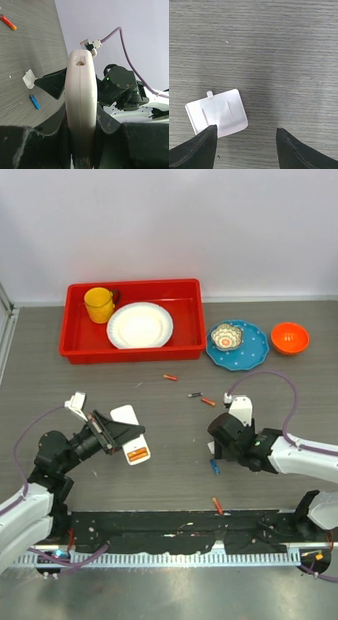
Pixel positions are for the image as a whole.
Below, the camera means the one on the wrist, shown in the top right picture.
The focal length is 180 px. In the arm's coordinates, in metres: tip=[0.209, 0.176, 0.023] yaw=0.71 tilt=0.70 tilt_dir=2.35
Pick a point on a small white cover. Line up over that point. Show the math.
Small white cover: at (216, 119)
Going straight down, the gripper lands at: (246, 127)
Gap right in the picture ≈ -0.027 m
Gap up in the picture ≈ 0.007 m
Picture right, in the arm's axes = (cos(yaw), sin(yaw)) = (cos(0.71), sin(0.71)) = (0.758, 0.652)
Picture up, in the arm's axes = (-sin(yaw), cos(yaw)) = (-0.652, 0.758)
Move = gap right · picture right + gap up · picture up = -0.027 · (0.758, 0.652) + 0.007 · (-0.652, 0.758) = (-0.025, -0.012) m
New position = tip + move = (0.209, 0.176) + (-0.025, -0.012) = (0.184, 0.164) m
Distance to move = √((-0.025)² + (-0.012)²) = 0.028 m
Lined up before moving (within 0.02 m)? 0.028 ≥ 0.02, so no
